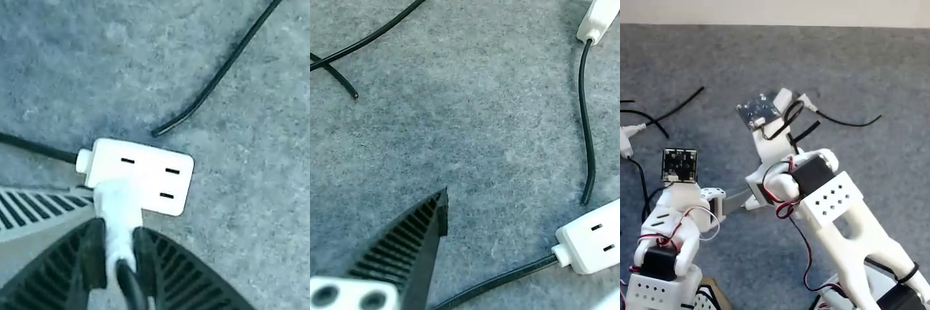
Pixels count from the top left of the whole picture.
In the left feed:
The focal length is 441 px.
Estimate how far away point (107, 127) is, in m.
0.238
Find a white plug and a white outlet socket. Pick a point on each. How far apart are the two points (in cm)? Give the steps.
White plug: at (112, 214), depth ≈ 14.1 cm
White outlet socket: at (148, 173), depth ≈ 22.0 cm
Offset in the image plane ≈ 1.6 cm
Depth offset = 22.0 - 14.1 = 7.9 cm
Straight-line distance = sqrt(offset in the image plane^2 + depth offset^2) = sqrt(1.6^2 + 7.9^2) = 8.1 cm
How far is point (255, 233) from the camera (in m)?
0.237
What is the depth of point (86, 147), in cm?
23.8
